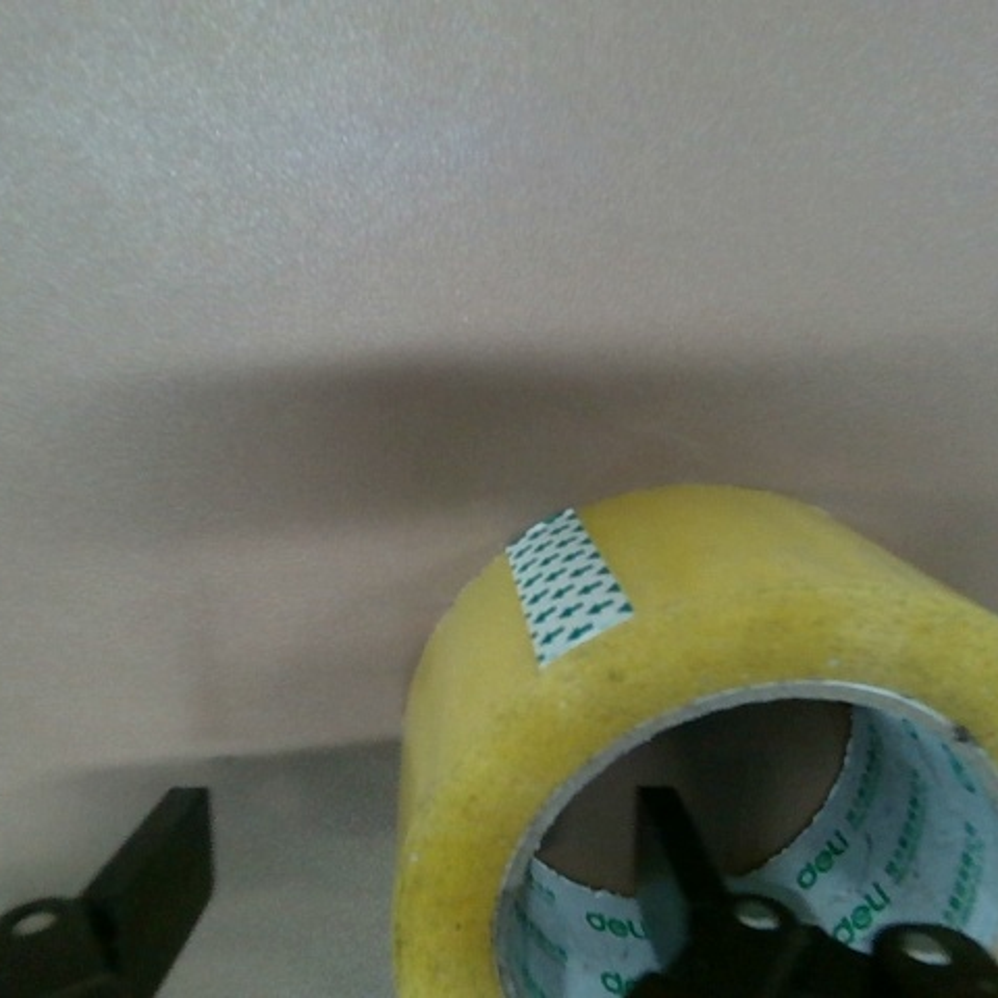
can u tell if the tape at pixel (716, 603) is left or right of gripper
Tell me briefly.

I'd say right.

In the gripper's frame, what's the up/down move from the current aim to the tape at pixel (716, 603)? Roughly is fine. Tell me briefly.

5cm up relative to the gripper axis.

